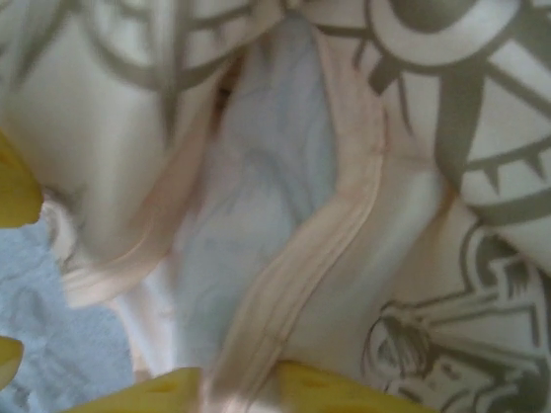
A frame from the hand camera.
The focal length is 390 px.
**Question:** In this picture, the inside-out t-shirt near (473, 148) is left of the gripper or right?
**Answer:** right

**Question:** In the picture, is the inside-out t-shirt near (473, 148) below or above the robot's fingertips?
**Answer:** above

